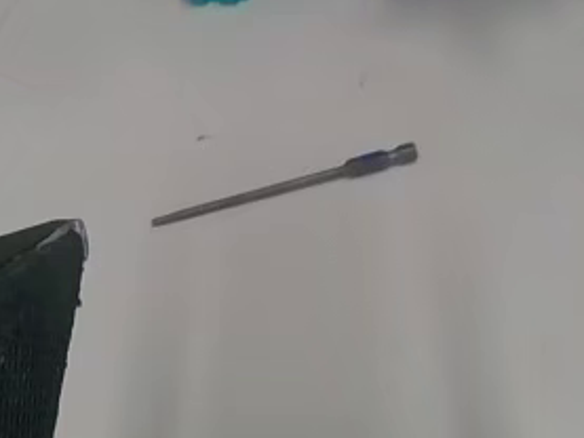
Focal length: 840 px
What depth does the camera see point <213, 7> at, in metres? 0.40 meters
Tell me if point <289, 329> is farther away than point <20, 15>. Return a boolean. false
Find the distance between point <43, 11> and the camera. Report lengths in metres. 0.44 meters
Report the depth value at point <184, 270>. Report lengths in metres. 0.28 meters
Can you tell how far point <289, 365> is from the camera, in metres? 0.25 meters
